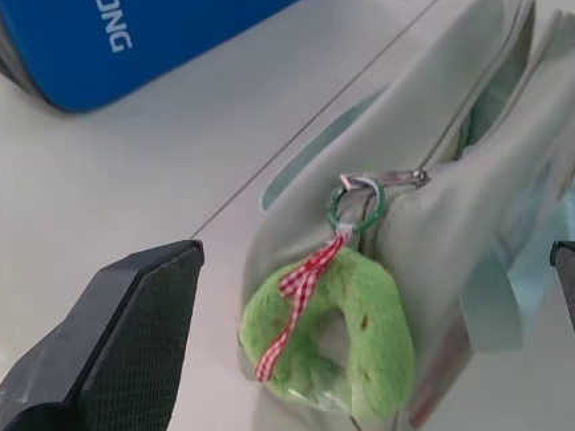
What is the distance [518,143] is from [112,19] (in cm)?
30.7

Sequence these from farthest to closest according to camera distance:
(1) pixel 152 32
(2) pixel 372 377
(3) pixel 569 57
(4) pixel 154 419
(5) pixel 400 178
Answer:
(1) pixel 152 32 → (3) pixel 569 57 → (5) pixel 400 178 → (2) pixel 372 377 → (4) pixel 154 419

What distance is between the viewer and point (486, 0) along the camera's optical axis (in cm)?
27.8

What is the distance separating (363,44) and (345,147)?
0.312m

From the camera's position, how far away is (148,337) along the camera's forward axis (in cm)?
7.5

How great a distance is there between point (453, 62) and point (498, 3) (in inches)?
2.32

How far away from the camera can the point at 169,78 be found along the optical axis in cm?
46.2

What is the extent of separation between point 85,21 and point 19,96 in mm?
114

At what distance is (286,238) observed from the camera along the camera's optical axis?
0.642 ft

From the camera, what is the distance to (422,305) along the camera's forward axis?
175mm

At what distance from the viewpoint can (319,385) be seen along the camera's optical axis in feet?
0.613

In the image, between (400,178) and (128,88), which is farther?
(128,88)

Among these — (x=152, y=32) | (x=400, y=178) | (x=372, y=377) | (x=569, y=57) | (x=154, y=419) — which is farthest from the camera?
(x=152, y=32)

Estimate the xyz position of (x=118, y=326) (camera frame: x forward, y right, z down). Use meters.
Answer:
(0.068, -0.021, 0.014)

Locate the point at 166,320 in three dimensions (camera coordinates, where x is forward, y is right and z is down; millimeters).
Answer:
(82, -18, 16)

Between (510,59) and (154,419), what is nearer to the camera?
(154,419)

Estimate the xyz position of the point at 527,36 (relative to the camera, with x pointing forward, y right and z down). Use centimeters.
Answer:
(26.8, 12.7, -9.5)

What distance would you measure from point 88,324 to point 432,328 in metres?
0.132

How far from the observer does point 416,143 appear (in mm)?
225

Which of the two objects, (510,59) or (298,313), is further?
(510,59)

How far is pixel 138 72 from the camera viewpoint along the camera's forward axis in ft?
1.434

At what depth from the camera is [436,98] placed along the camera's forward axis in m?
0.240

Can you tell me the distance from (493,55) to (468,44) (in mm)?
15
